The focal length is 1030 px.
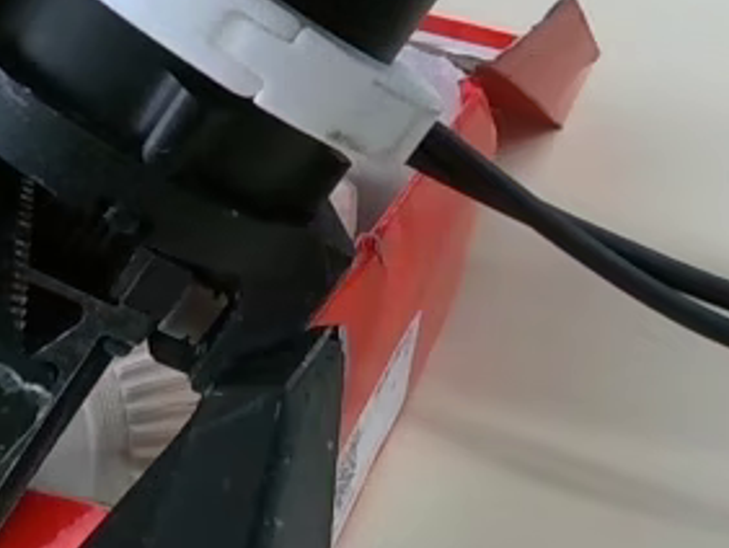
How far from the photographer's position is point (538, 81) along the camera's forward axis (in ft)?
1.164

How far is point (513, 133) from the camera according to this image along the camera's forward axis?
387 mm

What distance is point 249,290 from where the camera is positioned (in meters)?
0.136

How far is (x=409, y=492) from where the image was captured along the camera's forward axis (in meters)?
0.246

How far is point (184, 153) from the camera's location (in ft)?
0.390

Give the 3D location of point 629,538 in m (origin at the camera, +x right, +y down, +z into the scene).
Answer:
(0.063, 0.063, 0.234)

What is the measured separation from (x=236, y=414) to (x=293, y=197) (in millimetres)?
59

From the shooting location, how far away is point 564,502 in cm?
24.3

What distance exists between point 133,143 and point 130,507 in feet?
0.186

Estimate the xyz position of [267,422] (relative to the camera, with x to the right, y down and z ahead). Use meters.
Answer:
(-0.007, 0.011, 0.078)

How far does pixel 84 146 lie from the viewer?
0.377 ft

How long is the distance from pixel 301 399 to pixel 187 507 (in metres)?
0.015

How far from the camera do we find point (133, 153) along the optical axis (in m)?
0.117

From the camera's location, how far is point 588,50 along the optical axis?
0.390 m

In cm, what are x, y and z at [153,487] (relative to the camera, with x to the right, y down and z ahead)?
(-1.5, 1.5, 7.3)
